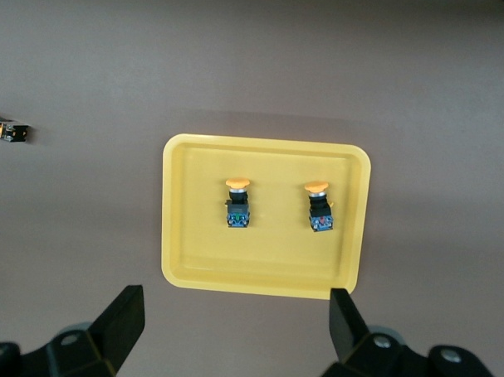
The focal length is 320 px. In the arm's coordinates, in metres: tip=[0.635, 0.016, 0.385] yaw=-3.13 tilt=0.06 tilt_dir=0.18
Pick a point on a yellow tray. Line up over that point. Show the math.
Yellow tray: pixel (180, 252)
Where the gripper would land: (265, 185)
Gap right in the image ≈ -0.152 m
Gap up in the image ≈ -0.120 m
Image right, in the arm's axes = (cos(yaw), sin(yaw)) = (cos(-3.13), sin(-3.13)) = (-1.000, -0.012)
Image up, in the arm's axes = (-sin(yaw), cos(yaw)) = (0.012, -1.000)
Move = gap right × image right + gap up × image up = -0.152 × (-1.000, -0.012) + (-0.120) × (0.012, -1.000) = (0.151, 0.122) m
New position = tip + move = (0.635, 0.016) + (0.151, 0.122) = (0.786, 0.138) m
Distance to move = √(0.151² + 0.122²) = 0.194 m
Lined up before the move (within 0.02 m)? 0.194 ≥ 0.02, so no
